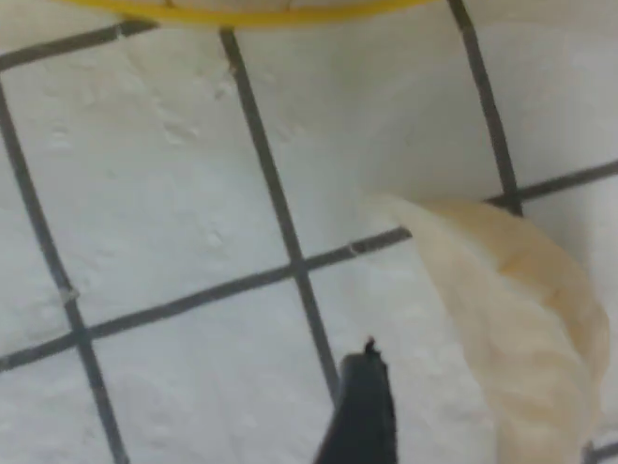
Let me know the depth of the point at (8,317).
149 millimeters
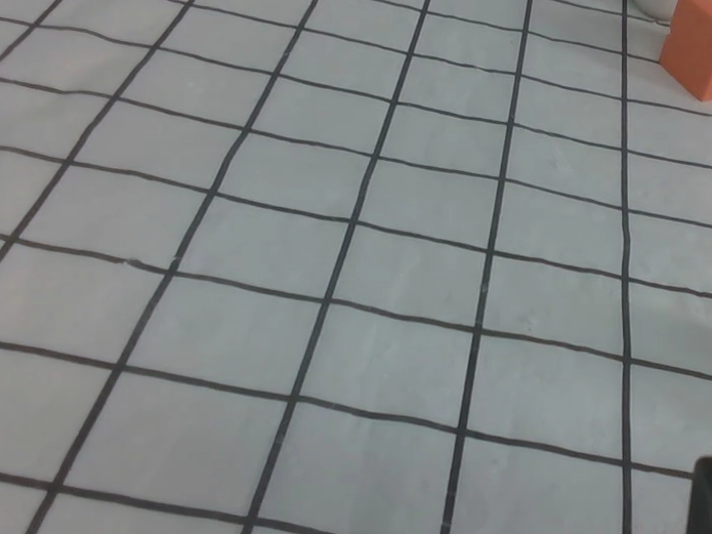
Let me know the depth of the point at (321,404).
263 millimeters
